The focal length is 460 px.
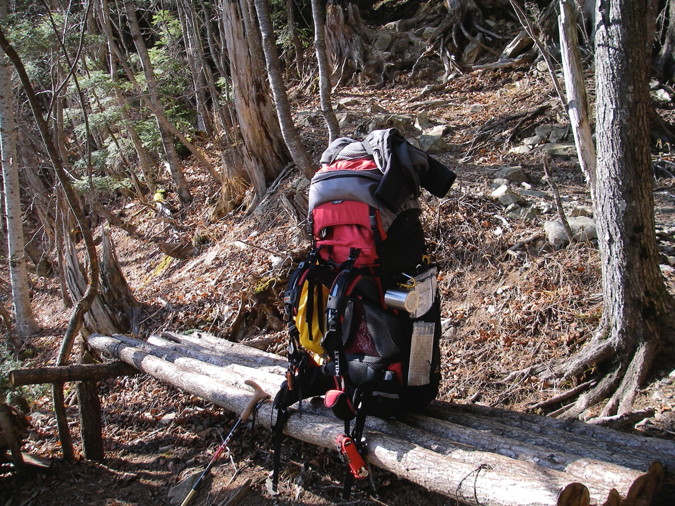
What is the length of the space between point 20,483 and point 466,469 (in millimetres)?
3903

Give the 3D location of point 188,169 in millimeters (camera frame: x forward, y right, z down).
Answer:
(13281, -4287, -2395)

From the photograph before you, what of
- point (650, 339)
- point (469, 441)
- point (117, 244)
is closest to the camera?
point (469, 441)

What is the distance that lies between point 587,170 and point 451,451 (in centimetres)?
387

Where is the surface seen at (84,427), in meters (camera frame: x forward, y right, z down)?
(4.39, -2.40, 1.66)

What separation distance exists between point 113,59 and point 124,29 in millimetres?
5912

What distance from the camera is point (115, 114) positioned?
10258 millimetres

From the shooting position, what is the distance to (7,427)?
3.98m

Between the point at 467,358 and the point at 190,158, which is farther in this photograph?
the point at 190,158

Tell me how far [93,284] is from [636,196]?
530cm

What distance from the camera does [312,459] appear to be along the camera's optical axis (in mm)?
3912

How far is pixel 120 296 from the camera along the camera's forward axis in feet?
24.4

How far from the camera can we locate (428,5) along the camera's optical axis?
15.5 metres

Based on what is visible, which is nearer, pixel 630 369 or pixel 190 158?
pixel 630 369

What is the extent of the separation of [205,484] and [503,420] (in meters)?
2.44

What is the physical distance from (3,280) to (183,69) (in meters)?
8.35

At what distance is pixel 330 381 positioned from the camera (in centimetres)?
343

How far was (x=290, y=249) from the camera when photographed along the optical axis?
6879 mm

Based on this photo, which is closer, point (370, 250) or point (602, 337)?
point (370, 250)

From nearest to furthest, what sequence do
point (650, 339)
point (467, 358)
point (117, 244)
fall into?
point (650, 339) < point (467, 358) < point (117, 244)

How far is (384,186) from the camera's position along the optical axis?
291 cm

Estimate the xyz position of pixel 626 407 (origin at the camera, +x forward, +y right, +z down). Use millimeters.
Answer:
(3521, 2201, 1177)

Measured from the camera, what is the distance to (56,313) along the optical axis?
435 inches
